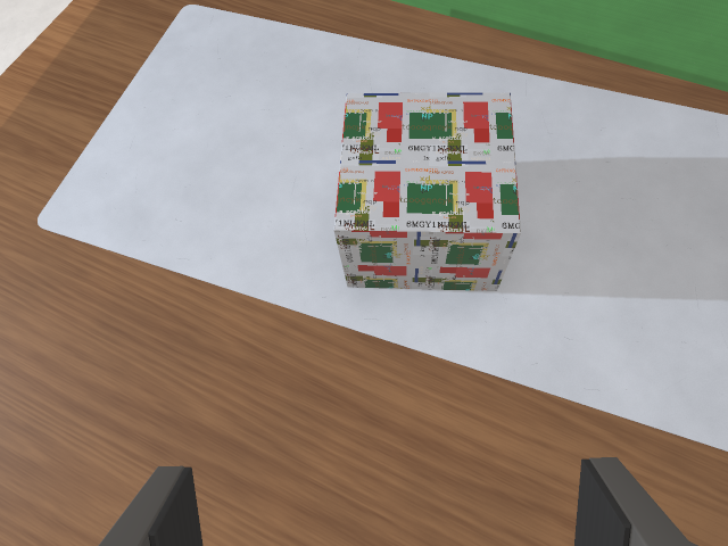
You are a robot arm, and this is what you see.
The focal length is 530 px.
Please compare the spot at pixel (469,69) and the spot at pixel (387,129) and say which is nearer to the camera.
spot at pixel (387,129)
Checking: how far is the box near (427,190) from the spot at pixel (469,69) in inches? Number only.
8.6
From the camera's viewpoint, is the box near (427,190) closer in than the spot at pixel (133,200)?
Yep.
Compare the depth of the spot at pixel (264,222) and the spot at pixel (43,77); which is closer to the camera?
spot at pixel (264,222)
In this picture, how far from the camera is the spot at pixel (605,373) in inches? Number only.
14.6
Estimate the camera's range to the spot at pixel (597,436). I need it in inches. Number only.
13.9
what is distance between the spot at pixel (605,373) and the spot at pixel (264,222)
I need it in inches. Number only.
11.2
